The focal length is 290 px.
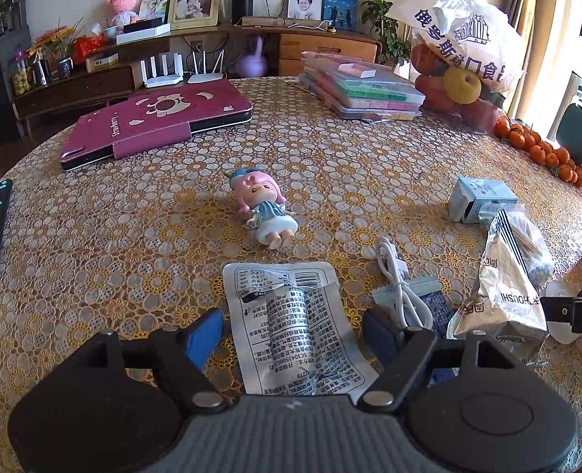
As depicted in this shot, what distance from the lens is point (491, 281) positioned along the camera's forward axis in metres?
0.150

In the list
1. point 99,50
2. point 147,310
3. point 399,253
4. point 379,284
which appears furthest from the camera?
point 99,50

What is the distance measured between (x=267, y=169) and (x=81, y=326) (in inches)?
8.30

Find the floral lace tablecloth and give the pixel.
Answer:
[101,238]

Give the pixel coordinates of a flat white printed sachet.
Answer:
[296, 327]

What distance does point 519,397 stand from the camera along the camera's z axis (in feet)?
0.150

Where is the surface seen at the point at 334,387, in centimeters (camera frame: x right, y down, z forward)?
(2.2, 7.6, 13.2)

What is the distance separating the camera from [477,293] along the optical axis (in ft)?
0.476

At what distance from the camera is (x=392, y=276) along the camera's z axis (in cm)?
17.1

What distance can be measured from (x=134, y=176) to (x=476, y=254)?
33.1 cm

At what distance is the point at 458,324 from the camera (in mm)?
137

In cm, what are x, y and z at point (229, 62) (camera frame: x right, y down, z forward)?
(-37.1, -104.8, 149.8)

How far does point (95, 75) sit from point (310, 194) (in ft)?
5.983

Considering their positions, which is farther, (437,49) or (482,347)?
(437,49)

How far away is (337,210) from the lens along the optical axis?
9.42 inches

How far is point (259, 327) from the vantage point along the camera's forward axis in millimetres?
151

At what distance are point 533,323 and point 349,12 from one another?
187.5 centimetres

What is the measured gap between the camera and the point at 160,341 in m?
0.085

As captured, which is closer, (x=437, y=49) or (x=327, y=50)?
(x=437, y=49)
